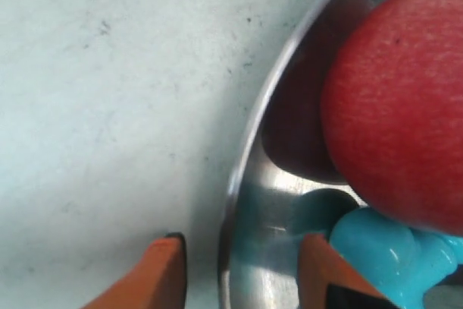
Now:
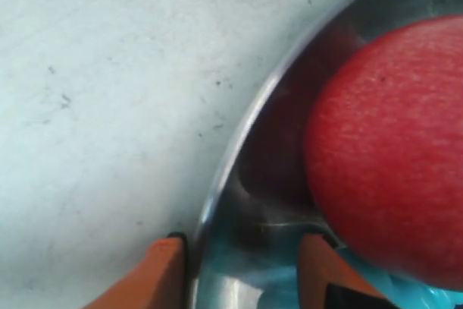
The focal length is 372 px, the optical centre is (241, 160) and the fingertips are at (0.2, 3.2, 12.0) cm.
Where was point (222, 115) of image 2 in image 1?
[251, 53]
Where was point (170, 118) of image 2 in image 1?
[202, 51]
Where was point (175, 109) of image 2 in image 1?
[207, 42]
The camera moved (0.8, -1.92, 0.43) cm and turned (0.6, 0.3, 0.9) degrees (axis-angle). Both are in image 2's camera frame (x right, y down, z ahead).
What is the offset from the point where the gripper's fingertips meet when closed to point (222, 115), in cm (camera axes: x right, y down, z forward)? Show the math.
Match in image 1: (251, 53)
Lens distortion: small
Without the rotation = (251, 53) rotated by (-0.6, -0.3, -0.9) degrees = (247, 57)
Disparity in y = 57 - 115 = -58 px
Pixels from centre = 57 - 160 = -103 px
Depth = (focal length × move down - pixels from centre × move ahead) / disparity = (372 × (-1.92) - (-103) × 0.43) / (-58) = (-714.24 - (-44.29)) / (-58) = -669.95 / (-58) = 11.6 cm
Right of the camera = (x - centre x) × depth / focal length = (222 - 241) × 11.6 / 372 = -0.6 cm
Down from the camera = (y - centre y) × depth / focal length = (115 - 160) × 11.6 / 372 = -1.4 cm
Offset = (right, down, depth) - fingertips = (-0.6, -1.4, 11.6) - (0.2, 3.2, 12.0) = (-0.8, -4.6, -0.4) cm
Between the fingers? no
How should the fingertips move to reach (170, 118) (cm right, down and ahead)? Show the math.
Match in image 1: (202, 51)
Lens distortion: small
Without the rotation = (202, 51) rotated by (-0.6, -0.3, -0.9) degrees = (198, 56)
Disparity in y = 56 - 118 = -62 px
Pixels from centre = 56 - 160 = -104 px
Depth = (focal length × move down - pixels from centre × move ahead) / disparity = (372 × (-1.92) - (-104) × 0.43) / (-62) = (-714.24 - (-44.72)) / (-62) = -669.52 / (-62) = 10.8 cm
Right of the camera = (x - centre x) × depth / focal length = (170 - 241) × 10.8 / 372 = -2.1 cm
Down from the camera = (y - centre y) × depth / focal length = (118 - 160) × 10.8 / 372 = -1.2 cm
Offset = (right, down, depth) - fingertips = (-2.1, -1.2, 10.8) - (0.2, 3.2, 12.0) = (-2.3, -4.4, -1.2) cm
Between the fingers? no
